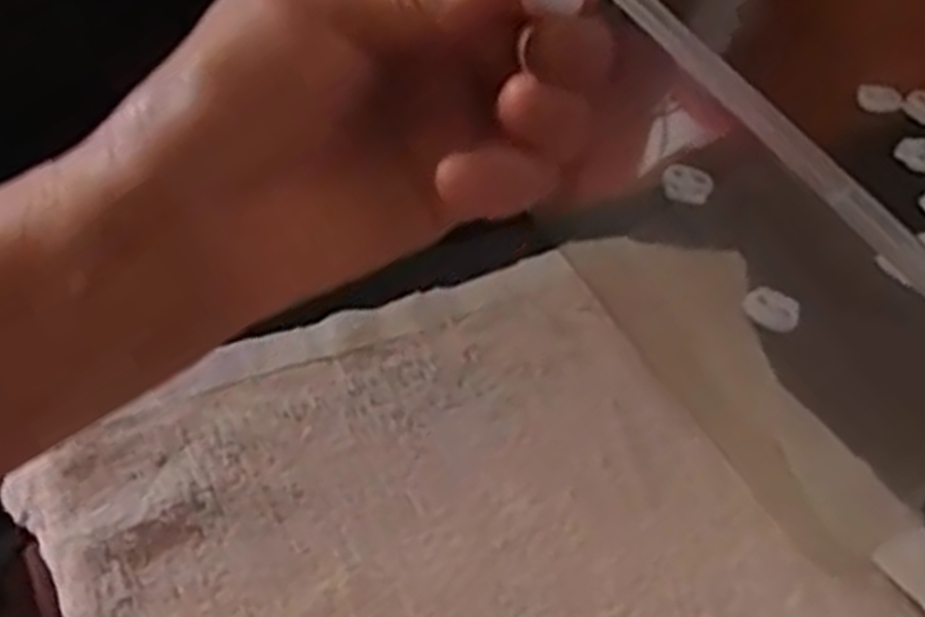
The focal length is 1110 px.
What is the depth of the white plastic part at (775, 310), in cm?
45.2
